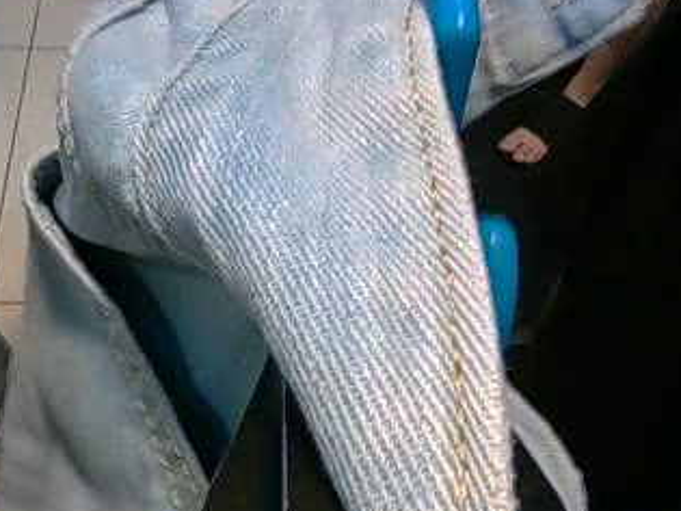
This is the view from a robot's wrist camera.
**Relative to the camera, is the point at column 303, row 453 farther off than the point at column 126, row 98?
A) Yes
B) No**
B) No

**At what distance from the camera does the point at column 459, row 20 appear?
A) 4 inches
B) 2 inches**
A) 4 inches

**Check whether the distance from the camera to the point at column 418, row 503 is below 4.8 inches.
A) Yes
B) No**
A) Yes

**what is distance between the point at column 303, row 453 and the point at column 457, row 167
A rough figure will do.**
1 inch.

**Find the distance between the point at column 357, row 37 and the camera. A rough figure will do.**
3 inches.

**What's the range from the camera to the point at column 457, row 167?
A) 3 inches
B) 1 inch**
A) 3 inches

